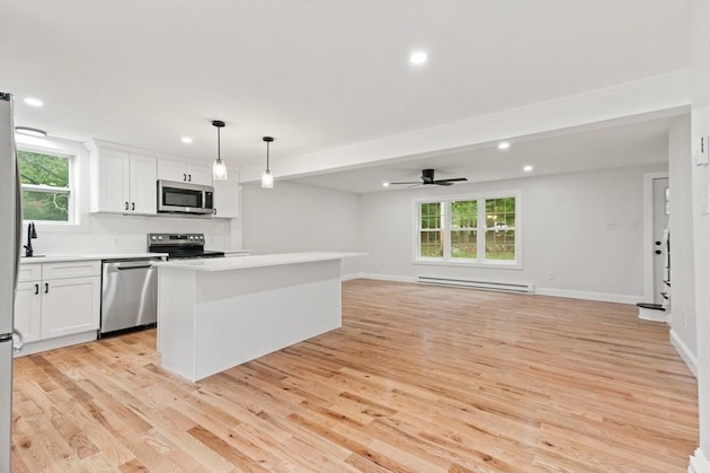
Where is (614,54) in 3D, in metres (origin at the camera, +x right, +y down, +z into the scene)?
(1.74, -1.22, 2.33)

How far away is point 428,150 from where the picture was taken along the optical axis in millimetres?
3906

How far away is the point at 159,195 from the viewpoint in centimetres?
480

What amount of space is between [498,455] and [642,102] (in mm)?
2800

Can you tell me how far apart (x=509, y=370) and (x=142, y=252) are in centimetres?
488

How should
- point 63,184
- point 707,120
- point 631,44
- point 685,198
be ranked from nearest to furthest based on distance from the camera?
point 707,120 → point 631,44 → point 685,198 → point 63,184

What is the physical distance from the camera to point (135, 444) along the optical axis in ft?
6.34

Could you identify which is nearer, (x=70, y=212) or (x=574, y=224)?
(x=70, y=212)

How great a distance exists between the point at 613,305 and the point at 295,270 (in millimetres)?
5226

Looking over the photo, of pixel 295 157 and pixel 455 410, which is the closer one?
pixel 455 410

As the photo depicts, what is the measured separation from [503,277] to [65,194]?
736cm

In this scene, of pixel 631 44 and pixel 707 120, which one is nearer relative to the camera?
pixel 707 120

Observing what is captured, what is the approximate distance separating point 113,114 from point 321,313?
9.70 ft

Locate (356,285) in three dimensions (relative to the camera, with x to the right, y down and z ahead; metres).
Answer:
(0.03, 1.11, 7.97)

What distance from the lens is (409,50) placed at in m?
2.28

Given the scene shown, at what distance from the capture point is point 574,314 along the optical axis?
5.02 m

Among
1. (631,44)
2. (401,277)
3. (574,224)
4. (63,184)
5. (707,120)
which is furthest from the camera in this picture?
(401,277)

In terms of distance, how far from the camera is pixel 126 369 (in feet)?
9.86

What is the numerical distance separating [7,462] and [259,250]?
527 centimetres

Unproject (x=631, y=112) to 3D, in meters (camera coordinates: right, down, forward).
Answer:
(2.20, -0.98, 2.77)

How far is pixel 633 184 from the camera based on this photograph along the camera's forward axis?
19.0 ft

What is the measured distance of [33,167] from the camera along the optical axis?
4.09 meters

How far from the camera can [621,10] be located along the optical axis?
1897 mm
